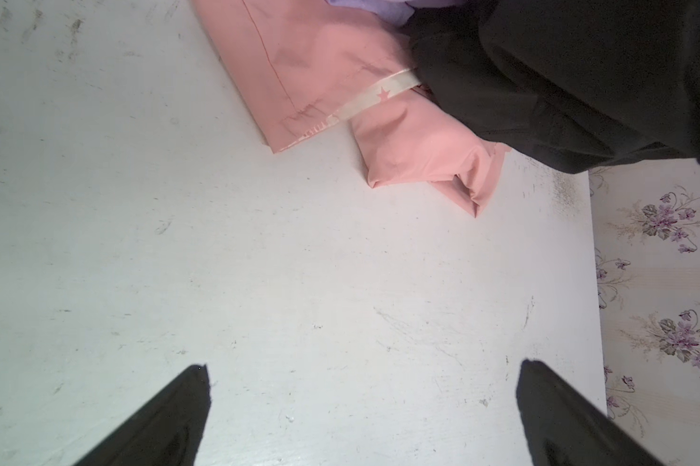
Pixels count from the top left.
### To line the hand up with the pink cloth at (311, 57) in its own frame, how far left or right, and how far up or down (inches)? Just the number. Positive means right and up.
(-1.4, 2.8)

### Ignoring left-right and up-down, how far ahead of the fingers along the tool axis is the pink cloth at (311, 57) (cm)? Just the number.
18.5

